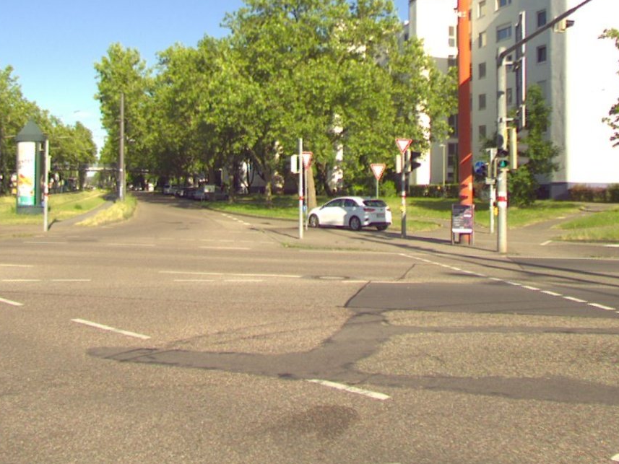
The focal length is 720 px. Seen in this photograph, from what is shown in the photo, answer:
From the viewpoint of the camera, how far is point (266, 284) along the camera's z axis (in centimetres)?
1331

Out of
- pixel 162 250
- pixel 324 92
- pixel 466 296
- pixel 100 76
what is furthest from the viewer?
pixel 100 76

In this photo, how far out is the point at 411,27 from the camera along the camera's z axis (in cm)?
6862

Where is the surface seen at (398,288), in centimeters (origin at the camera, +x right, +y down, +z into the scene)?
(151, 94, 1282)

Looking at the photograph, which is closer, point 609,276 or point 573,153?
point 609,276

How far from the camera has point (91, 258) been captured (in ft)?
64.6

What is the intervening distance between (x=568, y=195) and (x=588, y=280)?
3691cm

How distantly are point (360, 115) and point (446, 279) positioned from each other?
1148 inches

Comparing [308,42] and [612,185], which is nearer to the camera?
[308,42]

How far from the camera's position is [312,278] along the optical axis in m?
14.6

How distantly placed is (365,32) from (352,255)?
85.3 feet

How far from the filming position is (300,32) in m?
46.7

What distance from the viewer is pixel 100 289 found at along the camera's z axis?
1226cm

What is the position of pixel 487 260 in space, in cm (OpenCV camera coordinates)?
(479, 73, 2026)

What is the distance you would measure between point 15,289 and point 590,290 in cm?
973

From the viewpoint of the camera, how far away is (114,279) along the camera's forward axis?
14110mm

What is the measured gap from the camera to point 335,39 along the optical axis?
151 ft

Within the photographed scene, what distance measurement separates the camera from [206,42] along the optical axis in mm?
49452

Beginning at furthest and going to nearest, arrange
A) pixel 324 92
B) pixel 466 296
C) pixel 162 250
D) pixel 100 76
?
pixel 100 76, pixel 324 92, pixel 162 250, pixel 466 296

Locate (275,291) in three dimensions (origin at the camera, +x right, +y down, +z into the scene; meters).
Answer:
(-0.59, 0.95, 12.20)

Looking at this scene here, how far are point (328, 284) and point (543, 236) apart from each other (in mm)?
21395

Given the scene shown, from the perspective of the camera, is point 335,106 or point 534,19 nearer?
point 335,106

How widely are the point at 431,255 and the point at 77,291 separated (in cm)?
1277
